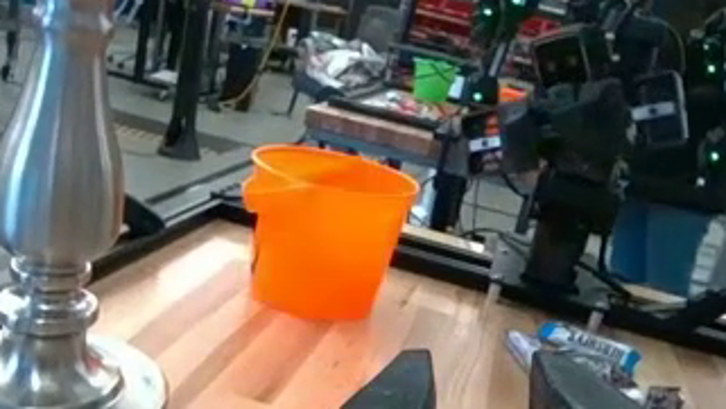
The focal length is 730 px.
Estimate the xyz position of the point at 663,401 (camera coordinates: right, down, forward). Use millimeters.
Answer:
(240, 156, 555)

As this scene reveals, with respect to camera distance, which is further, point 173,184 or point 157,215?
point 173,184

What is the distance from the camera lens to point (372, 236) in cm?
62.3

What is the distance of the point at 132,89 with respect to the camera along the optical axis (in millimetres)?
5979

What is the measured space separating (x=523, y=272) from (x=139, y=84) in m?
5.583

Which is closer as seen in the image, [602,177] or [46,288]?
[46,288]

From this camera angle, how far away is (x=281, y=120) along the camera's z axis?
6.017 m

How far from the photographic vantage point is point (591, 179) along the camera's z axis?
72.2 centimetres

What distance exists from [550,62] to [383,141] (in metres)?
1.364

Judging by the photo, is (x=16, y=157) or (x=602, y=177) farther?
(x=602, y=177)

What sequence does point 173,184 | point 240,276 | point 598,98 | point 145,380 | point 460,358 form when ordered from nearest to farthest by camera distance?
point 145,380 → point 598,98 → point 460,358 → point 240,276 → point 173,184

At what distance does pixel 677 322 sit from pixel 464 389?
345mm

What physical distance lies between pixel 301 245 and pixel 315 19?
17.473 ft

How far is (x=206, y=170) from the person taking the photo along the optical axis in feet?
15.427

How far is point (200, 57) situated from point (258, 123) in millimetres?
933

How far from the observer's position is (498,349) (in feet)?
2.111

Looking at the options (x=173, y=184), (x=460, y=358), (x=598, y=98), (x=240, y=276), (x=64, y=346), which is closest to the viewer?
(x=64, y=346)

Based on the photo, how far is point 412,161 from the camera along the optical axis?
6.438 feet

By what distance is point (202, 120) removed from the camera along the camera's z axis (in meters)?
5.756

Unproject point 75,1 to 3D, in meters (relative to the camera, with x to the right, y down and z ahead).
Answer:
(-0.123, -0.087, 0.334)

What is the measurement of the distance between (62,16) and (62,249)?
105 millimetres

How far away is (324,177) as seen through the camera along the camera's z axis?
71.1 cm

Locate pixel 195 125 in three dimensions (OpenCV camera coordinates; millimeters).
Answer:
(-1121, -526, 5135)
